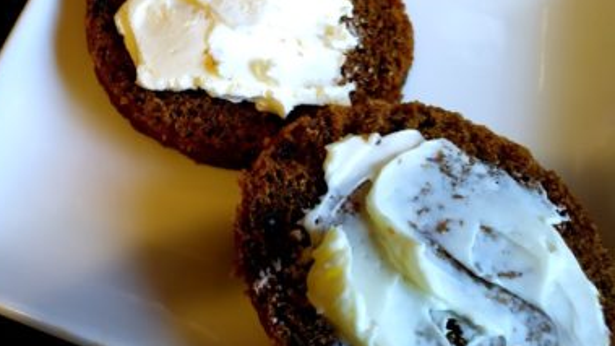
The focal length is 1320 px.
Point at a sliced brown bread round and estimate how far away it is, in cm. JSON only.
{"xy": [219, 116], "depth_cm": 27.5}
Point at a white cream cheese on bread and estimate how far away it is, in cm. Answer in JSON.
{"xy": [242, 15], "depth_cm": 27.7}
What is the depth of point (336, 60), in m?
0.28
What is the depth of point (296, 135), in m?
0.26
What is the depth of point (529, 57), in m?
0.30
